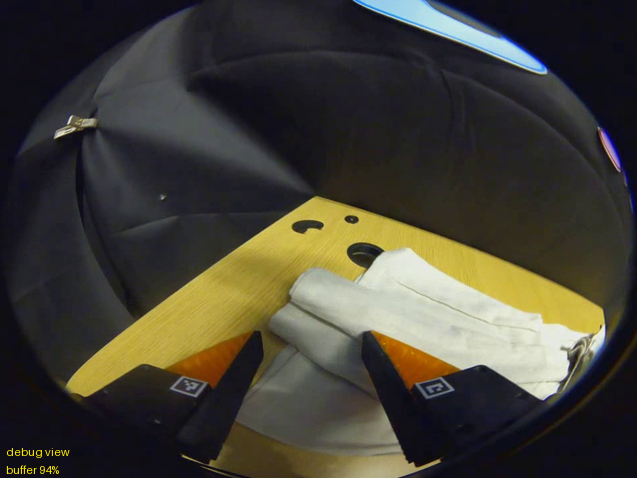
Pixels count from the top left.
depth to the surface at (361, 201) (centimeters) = 34.5
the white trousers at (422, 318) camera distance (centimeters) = 16.5
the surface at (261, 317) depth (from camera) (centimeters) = 16.3
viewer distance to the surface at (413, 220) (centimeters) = 32.5
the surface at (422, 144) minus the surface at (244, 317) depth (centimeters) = 6.3
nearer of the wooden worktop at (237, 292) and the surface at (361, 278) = wooden worktop at (237, 292)
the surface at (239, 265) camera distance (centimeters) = 21.7
